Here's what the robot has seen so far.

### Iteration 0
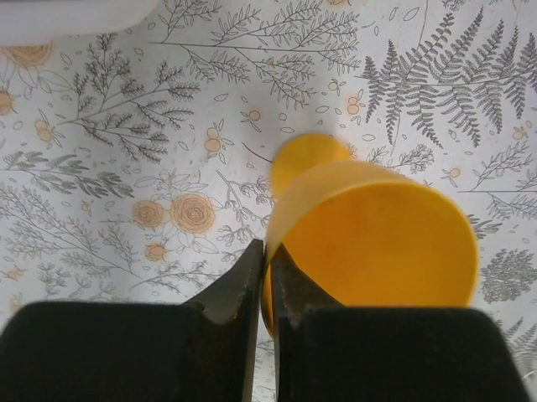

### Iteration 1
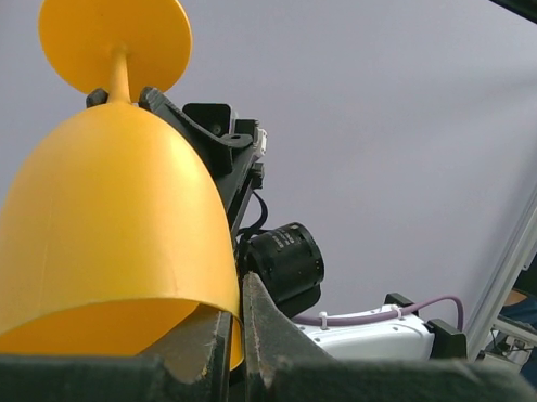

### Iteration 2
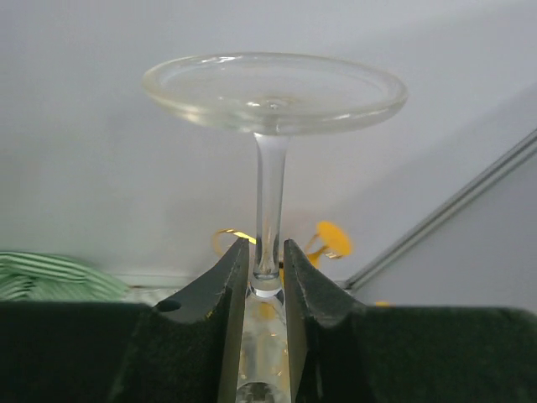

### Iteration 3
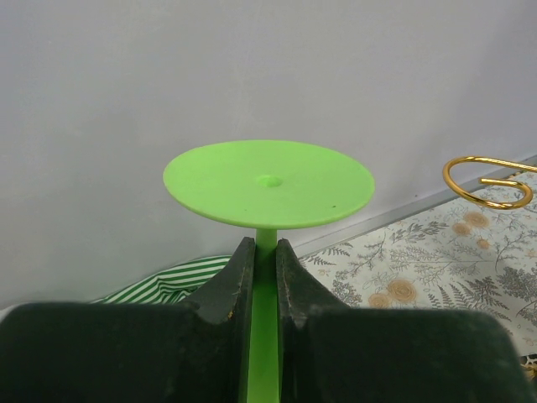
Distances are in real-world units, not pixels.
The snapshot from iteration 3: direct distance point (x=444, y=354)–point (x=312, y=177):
0.090 metres
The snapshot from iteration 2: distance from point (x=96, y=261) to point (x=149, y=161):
0.253 metres
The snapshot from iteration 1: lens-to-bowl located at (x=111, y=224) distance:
0.114 metres
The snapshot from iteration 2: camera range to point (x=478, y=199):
0.751 metres
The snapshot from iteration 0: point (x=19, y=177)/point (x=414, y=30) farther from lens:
point (x=19, y=177)
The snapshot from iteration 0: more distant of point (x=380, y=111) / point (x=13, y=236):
point (x=13, y=236)
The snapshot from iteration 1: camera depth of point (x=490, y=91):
0.805 metres
